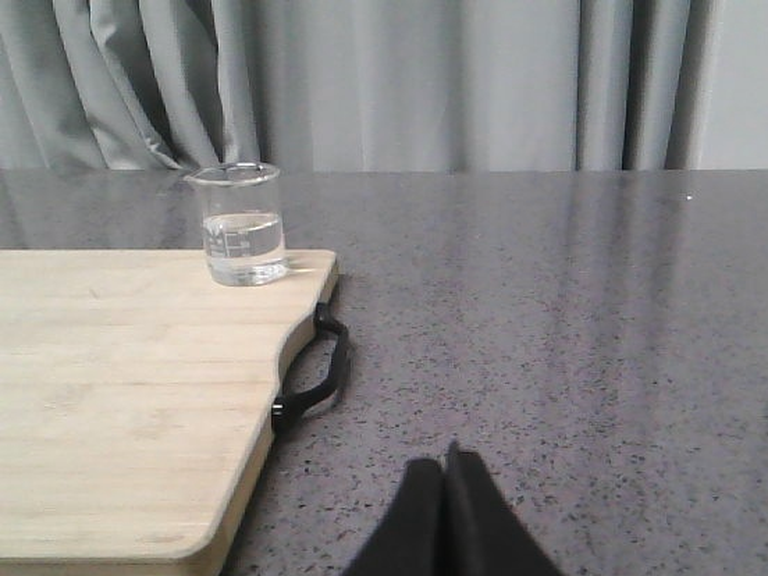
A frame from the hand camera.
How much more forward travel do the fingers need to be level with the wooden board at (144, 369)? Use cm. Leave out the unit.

17.5

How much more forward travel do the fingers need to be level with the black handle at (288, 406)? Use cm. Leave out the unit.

15.1

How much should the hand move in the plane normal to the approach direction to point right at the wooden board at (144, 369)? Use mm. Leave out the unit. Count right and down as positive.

[-131, 54]

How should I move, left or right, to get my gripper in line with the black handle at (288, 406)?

left

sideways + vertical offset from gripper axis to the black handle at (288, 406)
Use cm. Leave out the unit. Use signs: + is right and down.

[-6.5, 6.1]

